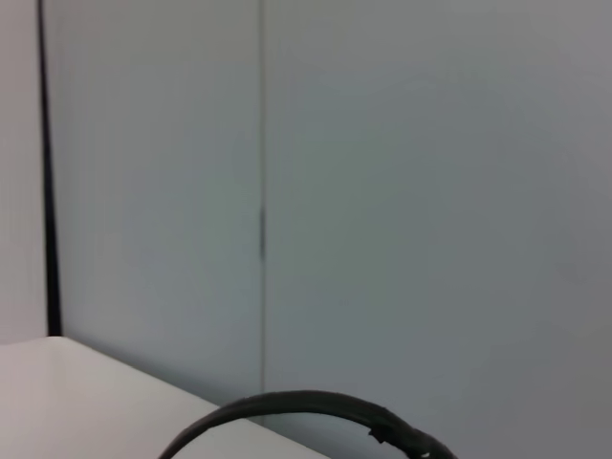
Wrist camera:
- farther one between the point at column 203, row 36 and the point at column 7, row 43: point at column 7, row 43
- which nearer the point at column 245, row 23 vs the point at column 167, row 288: point at column 245, row 23
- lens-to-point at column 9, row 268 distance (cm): 75
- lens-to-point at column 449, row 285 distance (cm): 38
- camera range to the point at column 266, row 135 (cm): 47
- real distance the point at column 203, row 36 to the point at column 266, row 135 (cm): 12
